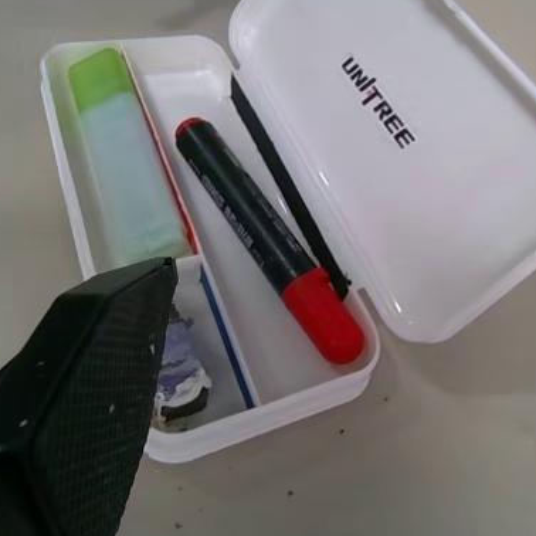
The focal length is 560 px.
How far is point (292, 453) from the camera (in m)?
0.170
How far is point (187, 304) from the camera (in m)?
0.201
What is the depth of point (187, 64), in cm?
27.2
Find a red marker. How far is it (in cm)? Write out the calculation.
Position in the image: (299, 282)
Edge pixels: (251, 253), (287, 228)
Size in pixels = √((287 - 251)² + (253 - 228)²) = 44 px
True size ≈ 1.6 cm
Distance from the camera = focal length × true size / size in pixels = 560 × 1.6 / 44 = 20.4 cm
